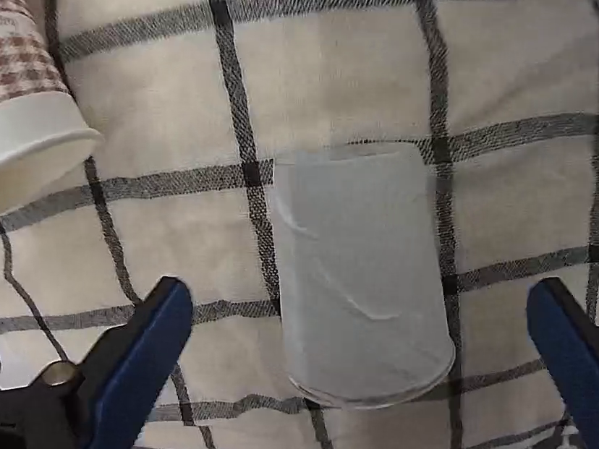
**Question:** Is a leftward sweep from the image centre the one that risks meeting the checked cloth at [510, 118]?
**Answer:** no

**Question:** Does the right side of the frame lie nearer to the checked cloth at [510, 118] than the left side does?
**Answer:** yes

